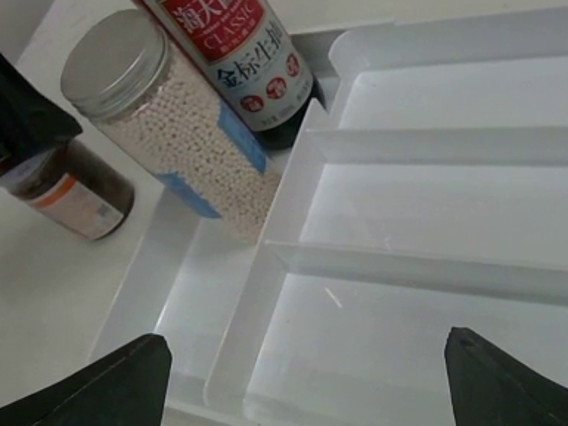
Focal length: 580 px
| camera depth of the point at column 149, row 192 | 18.7 inches |
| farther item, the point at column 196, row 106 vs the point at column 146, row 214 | The point at column 146, row 214 |
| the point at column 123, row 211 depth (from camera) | 18.4 inches |
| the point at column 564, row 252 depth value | 11.2 inches |
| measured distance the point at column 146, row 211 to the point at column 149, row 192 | 0.7 inches |
